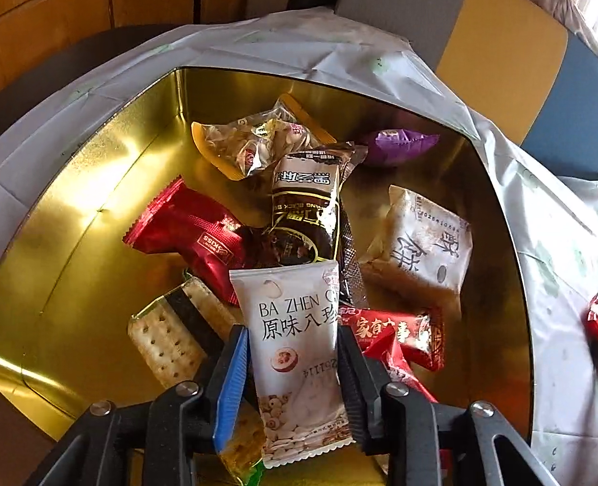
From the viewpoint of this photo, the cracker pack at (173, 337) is 123 mm away.
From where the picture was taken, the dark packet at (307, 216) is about 153 mm away.
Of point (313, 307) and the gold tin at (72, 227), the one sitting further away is the gold tin at (72, 227).
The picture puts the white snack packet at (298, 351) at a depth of 108 mm.
